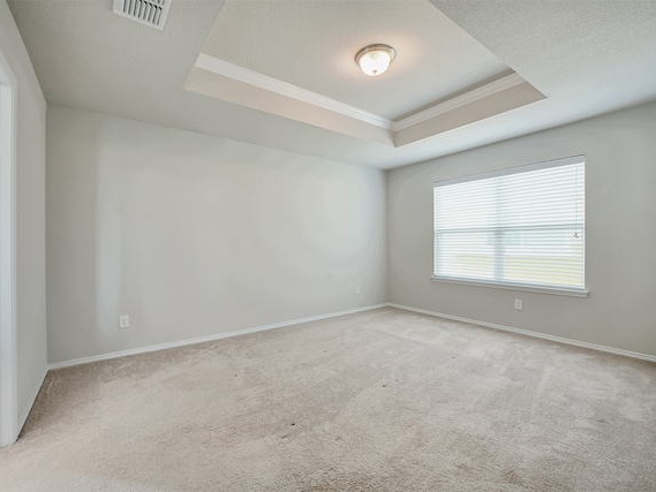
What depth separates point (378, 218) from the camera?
5.24 metres

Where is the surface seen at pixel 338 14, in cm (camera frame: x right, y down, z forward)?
(6, -155, 204)

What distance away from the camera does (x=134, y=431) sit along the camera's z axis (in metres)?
1.72

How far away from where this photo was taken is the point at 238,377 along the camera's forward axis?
2.47 meters

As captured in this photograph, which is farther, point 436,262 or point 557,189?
point 436,262

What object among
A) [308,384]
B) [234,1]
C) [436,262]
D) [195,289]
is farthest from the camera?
[436,262]

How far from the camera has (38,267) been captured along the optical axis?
2.19 m

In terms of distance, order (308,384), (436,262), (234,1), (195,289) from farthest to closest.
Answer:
(436,262), (195,289), (308,384), (234,1)

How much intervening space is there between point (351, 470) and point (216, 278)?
2.52 m

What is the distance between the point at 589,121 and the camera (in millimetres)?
3318

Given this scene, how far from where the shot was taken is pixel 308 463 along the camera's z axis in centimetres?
152

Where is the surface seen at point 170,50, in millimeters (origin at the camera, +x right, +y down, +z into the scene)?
(-1055, -1302, 1953)

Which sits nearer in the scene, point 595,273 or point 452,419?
point 452,419

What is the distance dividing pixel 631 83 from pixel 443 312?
3145 millimetres

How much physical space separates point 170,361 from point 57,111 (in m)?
2.47

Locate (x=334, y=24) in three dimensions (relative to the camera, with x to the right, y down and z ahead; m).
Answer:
(0.04, -1.55, 2.13)

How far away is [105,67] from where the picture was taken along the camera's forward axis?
6.85 ft

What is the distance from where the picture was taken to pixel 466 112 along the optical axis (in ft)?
10.9

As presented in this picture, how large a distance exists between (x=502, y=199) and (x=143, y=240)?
426cm

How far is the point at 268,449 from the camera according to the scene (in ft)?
5.27

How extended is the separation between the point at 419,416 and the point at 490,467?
486 mm

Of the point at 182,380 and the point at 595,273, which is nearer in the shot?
the point at 182,380

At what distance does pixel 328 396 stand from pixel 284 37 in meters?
2.67
